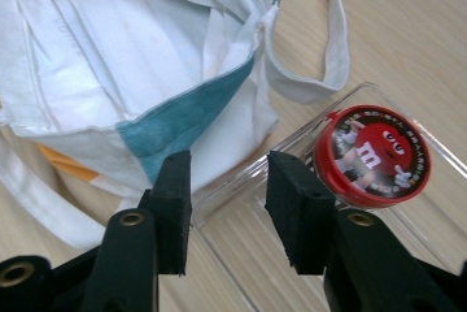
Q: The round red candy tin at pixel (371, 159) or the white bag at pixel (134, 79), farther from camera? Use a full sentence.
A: Between the white bag at pixel (134, 79) and the round red candy tin at pixel (371, 159), the one that lies farther from the camera is the white bag.
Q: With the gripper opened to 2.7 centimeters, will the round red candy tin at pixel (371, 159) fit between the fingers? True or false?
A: false
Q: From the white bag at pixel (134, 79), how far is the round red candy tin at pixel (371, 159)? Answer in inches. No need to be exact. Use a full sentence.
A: distance from the white bag at pixel (134, 79) to the round red candy tin at pixel (371, 159) is roughly 8 inches
